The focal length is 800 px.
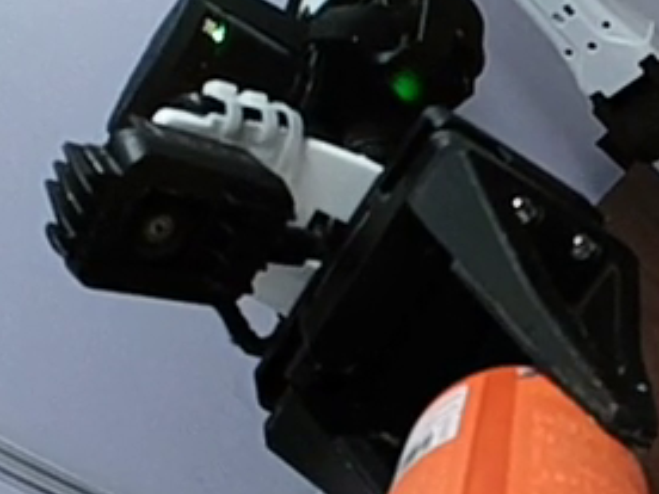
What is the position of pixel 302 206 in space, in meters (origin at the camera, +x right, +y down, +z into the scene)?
(-0.007, -0.011, 0.214)

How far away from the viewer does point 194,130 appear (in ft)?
0.624

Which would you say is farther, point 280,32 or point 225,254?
point 280,32

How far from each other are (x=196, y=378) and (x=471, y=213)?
763mm

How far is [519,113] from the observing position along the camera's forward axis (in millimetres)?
787

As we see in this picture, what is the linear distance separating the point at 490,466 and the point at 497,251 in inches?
2.45

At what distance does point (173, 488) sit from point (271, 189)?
868 mm

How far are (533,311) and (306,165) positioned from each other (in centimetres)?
7.9

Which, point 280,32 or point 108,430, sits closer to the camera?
point 280,32

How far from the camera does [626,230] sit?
0.688 metres

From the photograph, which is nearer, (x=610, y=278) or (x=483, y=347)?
(x=610, y=278)

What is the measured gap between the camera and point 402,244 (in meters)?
0.201

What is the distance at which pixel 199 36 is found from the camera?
0.840 feet

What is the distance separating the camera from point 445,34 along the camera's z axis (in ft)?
1.019

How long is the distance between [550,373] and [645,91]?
418mm

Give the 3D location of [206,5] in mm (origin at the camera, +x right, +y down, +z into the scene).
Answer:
(-43, -80, 260)

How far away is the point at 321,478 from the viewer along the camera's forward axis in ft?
0.654

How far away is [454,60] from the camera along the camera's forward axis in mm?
311

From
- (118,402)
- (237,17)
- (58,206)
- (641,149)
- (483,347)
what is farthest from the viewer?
(118,402)

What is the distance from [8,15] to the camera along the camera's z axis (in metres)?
0.717

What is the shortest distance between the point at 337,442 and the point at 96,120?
63.8cm

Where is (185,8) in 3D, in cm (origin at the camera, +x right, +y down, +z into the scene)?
(-5.0, -7.9, 26.0)

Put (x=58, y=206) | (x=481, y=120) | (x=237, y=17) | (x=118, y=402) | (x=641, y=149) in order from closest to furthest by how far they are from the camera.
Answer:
(x=58, y=206) → (x=237, y=17) → (x=641, y=149) → (x=481, y=120) → (x=118, y=402)
